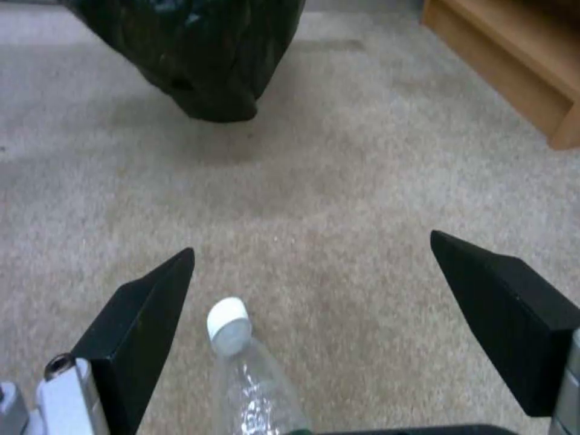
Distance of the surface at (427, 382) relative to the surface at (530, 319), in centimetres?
Close to 19.7 centimetres.
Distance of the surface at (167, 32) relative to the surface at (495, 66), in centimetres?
Close to 59.0 centimetres.
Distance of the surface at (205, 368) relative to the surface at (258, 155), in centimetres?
Close to 21.4 centimetres.
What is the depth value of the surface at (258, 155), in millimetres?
Around 388 millimetres.
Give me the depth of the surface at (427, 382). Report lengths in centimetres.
Around 24.8 centimetres.
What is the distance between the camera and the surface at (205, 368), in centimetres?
23.8 centimetres or so.
